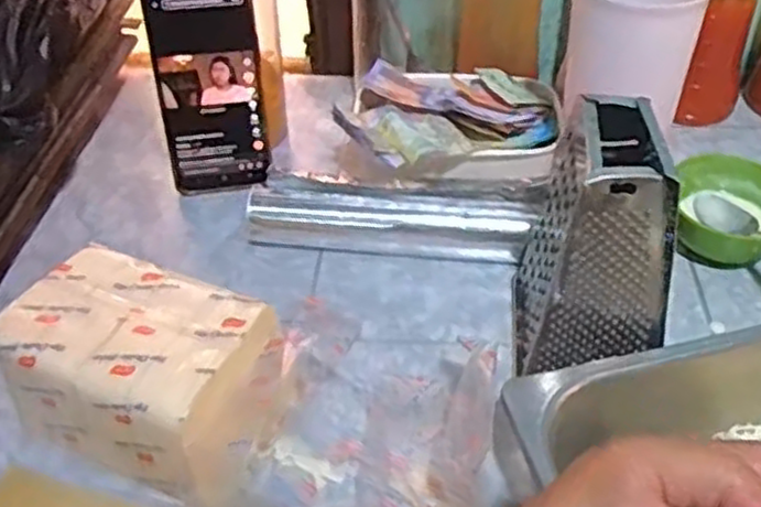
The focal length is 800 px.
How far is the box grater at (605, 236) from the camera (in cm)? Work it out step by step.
Opposite edges: (612, 99), (579, 365)
True span ≈ 15.6 cm
Span in the image = √((612 - 579)² + (365 - 99)²) = 268 px
Depth = focal length × true span / span in the image = 800 × 15.6 / 268 = 46.6 cm
